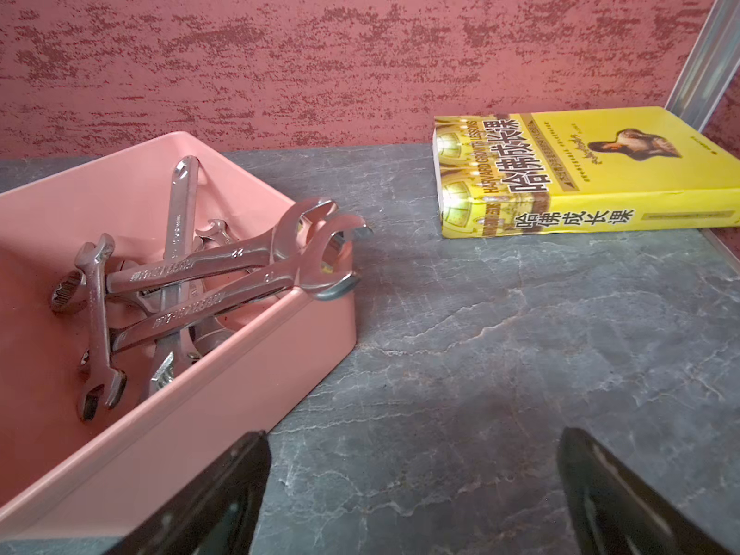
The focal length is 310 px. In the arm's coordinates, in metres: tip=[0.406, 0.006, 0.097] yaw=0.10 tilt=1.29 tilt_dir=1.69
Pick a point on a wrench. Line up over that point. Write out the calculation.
Wrench: at (104, 384)
Spot straight below the gripper: (421, 519)
Error right in the picture ≈ -0.181 m
Error up in the picture ≈ 0.052 m
Picture right, in the arm's axes = (cos(yaw), sin(yaw)) = (cos(0.10), sin(0.10)) = (0.995, 0.100)
Picture up, in the arm's axes = (-sin(yaw), cos(yaw)) = (-0.100, 0.995)
Move = error right * picture right + error up * picture up = -0.181 * (0.995, 0.100) + 0.052 * (-0.100, 0.995) = (-0.185, 0.034) m
Target = tip + move = (0.406, 0.006) + (-0.185, 0.034) = (0.221, 0.040) m
Length of the move = sqrt((-0.185)^2 + 0.034^2) = 0.188 m
Already lined up (within 0.02 m)? 0.188 >= 0.02, so no
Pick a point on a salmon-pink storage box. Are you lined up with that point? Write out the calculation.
Salmon-pink storage box: at (64, 478)
Spot straight below the gripper: (421, 519)
Error right in the picture ≈ -0.109 m
Error up in the picture ≈ -0.006 m, after correcting for the viewing angle (in raw pixels, the point is above the landing spot)
Picture right, in the arm's axes = (cos(yaw), sin(yaw)) = (cos(0.10), sin(0.10)) = (0.995, 0.100)
Picture up, in the arm's axes = (-sin(yaw), cos(yaw)) = (-0.100, 0.995)
Move = error right * picture right + error up * picture up = -0.109 * (0.995, 0.100) + (-0.006) * (-0.100, 0.995) = (-0.108, -0.017) m
Target = tip + move = (0.406, 0.006) + (-0.108, -0.017) = (0.298, -0.011) m
Length of the move = sqrt((-0.108)^2 + (-0.017)^2) = 0.109 m
Lined up (within 0.02 m)? 0.109 >= 0.02, so no
